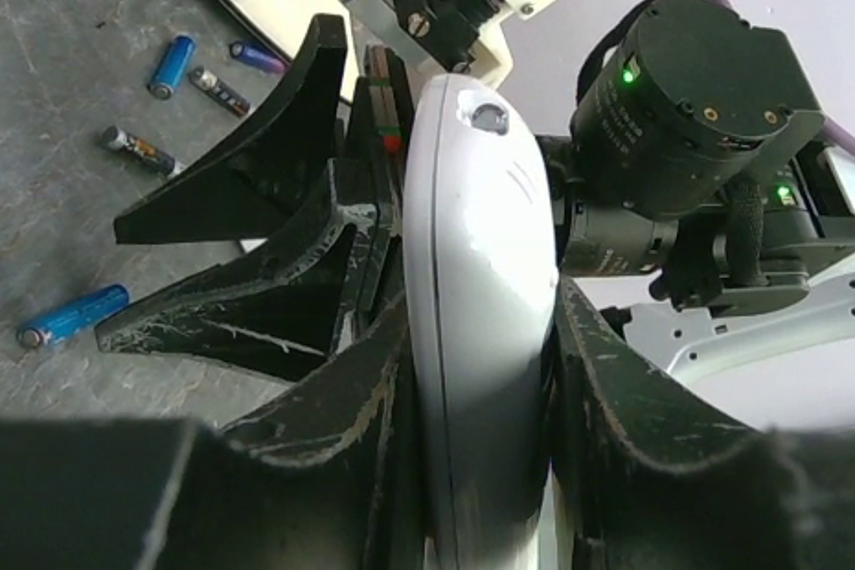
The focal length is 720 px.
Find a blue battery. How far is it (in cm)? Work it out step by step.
Location: (96, 307)
Edges: (19, 342), (128, 293)
Apparent span = sqrt((128 - 19)^2 + (342 - 293)^2) = 120 px
Physical span: about 4.1 cm
Depth = focal length * physical span / apparent span = 720 * 4.1 / 120 = 24.6 cm
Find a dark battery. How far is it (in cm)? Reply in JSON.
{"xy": [206, 79], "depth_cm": 37.5}
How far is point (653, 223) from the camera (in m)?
0.265
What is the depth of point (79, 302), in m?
0.261
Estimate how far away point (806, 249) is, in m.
0.289
